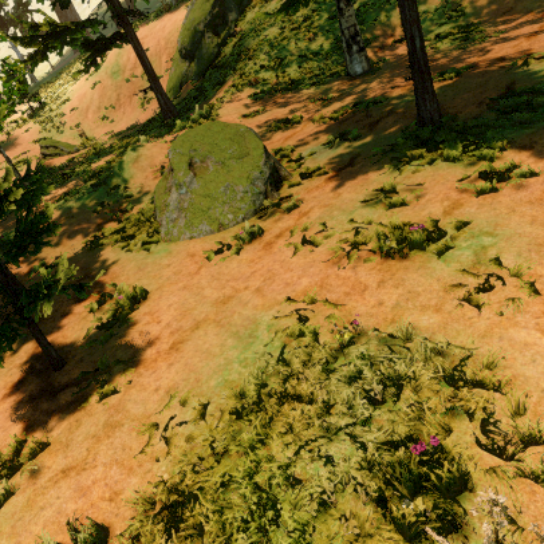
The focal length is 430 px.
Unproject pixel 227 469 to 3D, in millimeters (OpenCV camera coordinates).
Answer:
(-376, 1552, 3468)

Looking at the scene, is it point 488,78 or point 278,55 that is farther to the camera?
point 278,55

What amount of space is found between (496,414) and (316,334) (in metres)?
1.66

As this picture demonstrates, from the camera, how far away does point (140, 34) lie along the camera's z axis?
23.2 meters

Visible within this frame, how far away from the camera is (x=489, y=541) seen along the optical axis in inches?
81.3

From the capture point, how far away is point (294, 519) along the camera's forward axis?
295 cm

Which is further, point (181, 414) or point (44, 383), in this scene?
point (44, 383)

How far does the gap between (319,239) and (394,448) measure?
10.5 ft

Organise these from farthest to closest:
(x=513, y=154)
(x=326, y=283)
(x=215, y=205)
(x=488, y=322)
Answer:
(x=215, y=205) > (x=513, y=154) > (x=326, y=283) > (x=488, y=322)

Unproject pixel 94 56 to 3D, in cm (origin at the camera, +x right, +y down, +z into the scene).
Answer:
(-754, -915, 1687)

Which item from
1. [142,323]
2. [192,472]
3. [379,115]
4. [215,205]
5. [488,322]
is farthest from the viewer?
[379,115]

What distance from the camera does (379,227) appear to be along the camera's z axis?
5762mm

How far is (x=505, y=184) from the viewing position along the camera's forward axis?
5.61m

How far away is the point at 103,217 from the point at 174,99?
43.0 ft

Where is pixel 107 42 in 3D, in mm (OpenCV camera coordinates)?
(-7068, -9912, 17138)

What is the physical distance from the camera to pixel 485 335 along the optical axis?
12.7 ft

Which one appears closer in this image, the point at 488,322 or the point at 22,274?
the point at 488,322

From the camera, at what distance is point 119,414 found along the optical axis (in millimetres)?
4364

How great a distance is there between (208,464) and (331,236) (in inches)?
136

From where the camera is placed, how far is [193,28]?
63.3 ft

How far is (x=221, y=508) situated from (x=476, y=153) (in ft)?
18.5

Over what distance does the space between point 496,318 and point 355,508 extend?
2.05 metres

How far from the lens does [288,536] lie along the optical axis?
2852 millimetres
